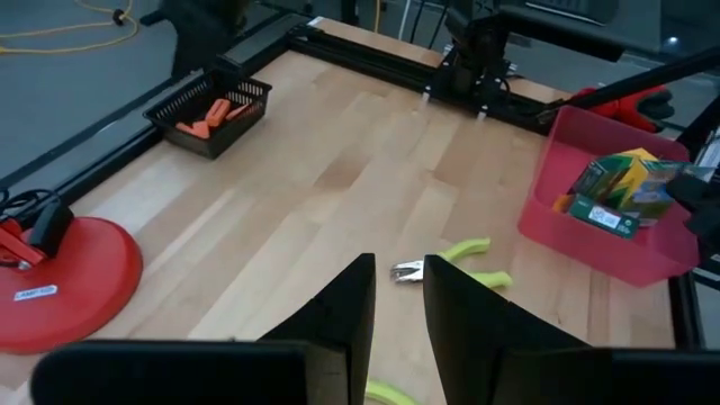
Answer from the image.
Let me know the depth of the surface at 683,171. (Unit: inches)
Somewhere near 17 in.

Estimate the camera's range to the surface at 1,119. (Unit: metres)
It's 1.83 m away.

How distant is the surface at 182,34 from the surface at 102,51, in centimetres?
That's roughly 258 cm.

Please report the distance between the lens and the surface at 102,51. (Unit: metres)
Maybe 2.33 m.

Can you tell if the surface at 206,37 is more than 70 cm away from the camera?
No.

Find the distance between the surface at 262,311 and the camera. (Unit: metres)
Approximately 0.39 m.

